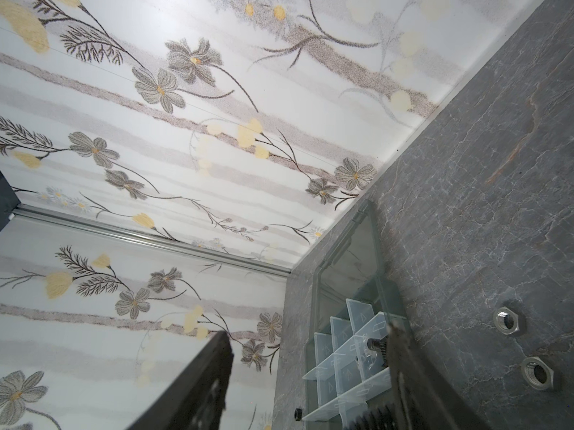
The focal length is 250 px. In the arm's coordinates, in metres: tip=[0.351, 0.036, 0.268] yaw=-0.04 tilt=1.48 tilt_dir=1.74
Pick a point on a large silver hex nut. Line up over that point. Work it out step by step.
Large silver hex nut: pixel (541, 376)
Going straight down, the gripper lands: right of the image
Offset right in the image: about -0.056 m
Offset up in the image: about 0.033 m
Image right, in the arm's axes = (cos(yaw), sin(yaw)) = (cos(-0.04), sin(-0.04)) = (0.999, -0.040)
Image up, in the arm's axes = (-sin(yaw), cos(yaw)) = (0.040, 0.999)
Move = offset right * image right + offset up * image up = -0.056 * (0.999, -0.040) + 0.033 * (0.040, 0.999) = (-0.055, 0.035) m
Goal = tip + move = (0.351, 0.036) + (-0.055, 0.035) = (0.296, 0.071) m
Distance to move = sqrt((-0.055)^2 + 0.035^2) = 0.065 m
Lined up before moving (within 0.02 m)? 0.065 >= 0.02, so no
